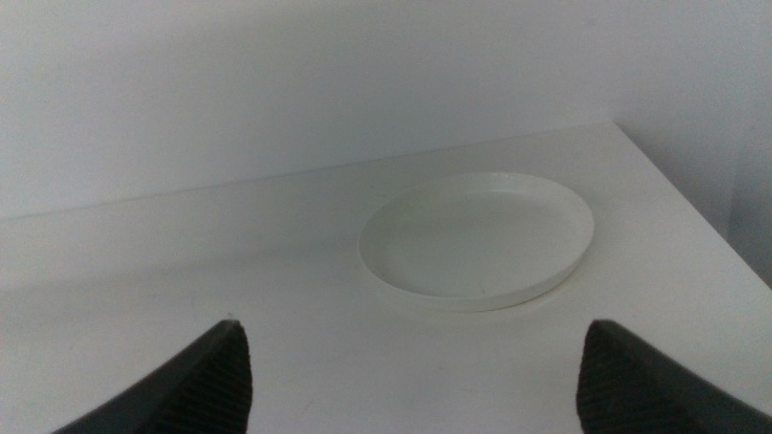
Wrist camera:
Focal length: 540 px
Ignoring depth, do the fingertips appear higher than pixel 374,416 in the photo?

Yes

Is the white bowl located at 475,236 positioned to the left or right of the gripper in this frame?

Right

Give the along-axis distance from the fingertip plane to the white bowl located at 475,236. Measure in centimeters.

About 32.0 centimeters

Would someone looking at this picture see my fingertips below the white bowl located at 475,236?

Yes

